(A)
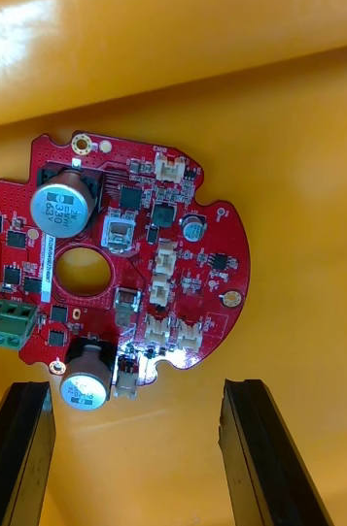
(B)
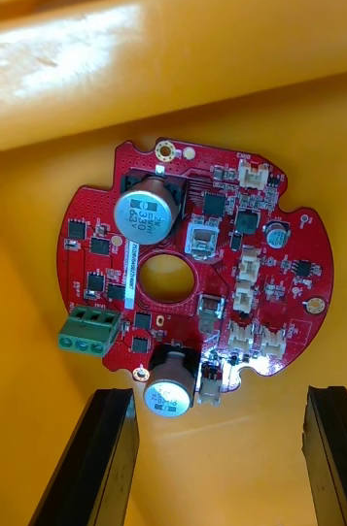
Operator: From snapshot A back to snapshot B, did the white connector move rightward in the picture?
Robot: yes
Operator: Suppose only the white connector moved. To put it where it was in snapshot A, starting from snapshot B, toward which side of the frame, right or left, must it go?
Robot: left
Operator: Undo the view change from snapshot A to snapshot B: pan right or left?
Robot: right
